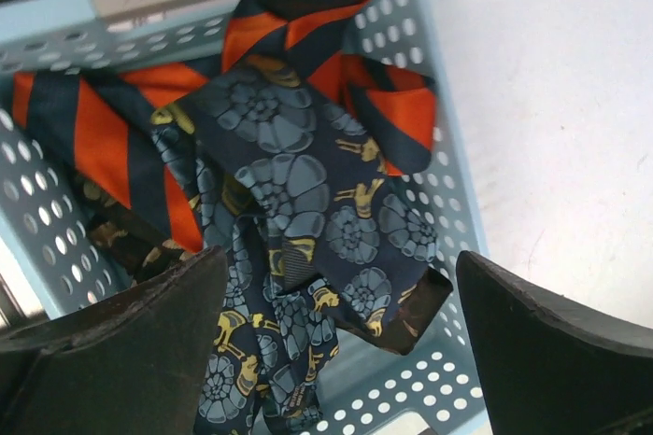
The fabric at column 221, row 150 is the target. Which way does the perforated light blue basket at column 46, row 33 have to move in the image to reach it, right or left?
Right
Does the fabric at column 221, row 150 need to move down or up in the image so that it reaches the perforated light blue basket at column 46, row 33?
Up
